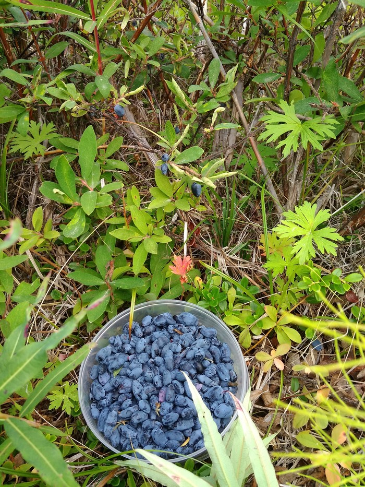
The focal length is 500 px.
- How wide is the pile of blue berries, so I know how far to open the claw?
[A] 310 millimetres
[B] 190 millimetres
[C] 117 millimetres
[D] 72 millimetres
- [C]
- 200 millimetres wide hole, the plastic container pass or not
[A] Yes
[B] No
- [A]
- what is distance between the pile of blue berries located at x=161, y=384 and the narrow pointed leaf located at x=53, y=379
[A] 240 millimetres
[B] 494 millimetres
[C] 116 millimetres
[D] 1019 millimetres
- [C]
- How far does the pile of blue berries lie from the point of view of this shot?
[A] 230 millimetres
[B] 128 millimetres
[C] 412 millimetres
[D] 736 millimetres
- [C]
